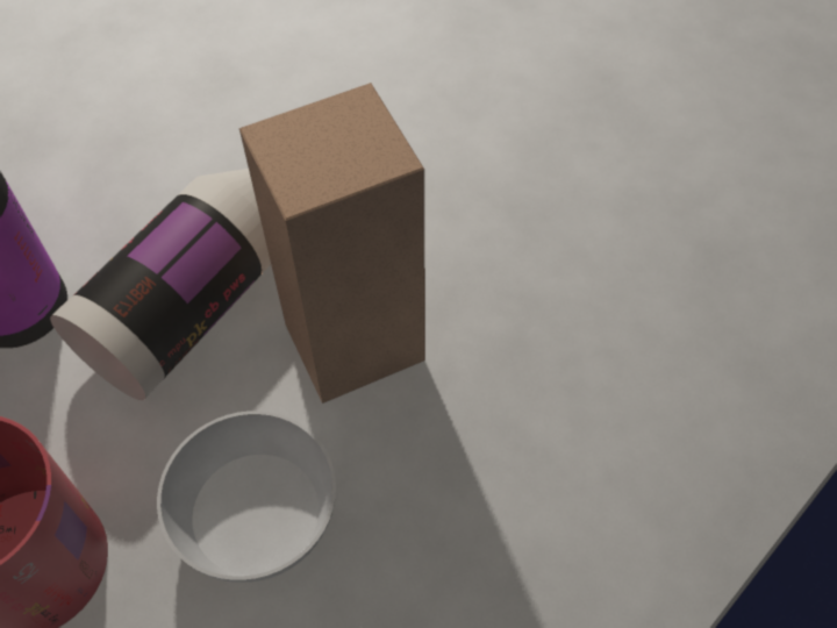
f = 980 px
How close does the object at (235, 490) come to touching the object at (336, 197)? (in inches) 1
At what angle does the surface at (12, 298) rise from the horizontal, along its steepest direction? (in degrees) 90
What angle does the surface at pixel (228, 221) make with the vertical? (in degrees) 61
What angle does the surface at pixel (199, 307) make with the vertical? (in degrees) 22
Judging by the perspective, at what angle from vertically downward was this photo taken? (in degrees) 32
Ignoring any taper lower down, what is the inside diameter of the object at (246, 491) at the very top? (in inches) 3
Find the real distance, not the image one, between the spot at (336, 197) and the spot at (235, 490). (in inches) 8
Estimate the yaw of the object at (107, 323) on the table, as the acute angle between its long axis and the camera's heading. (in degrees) 35
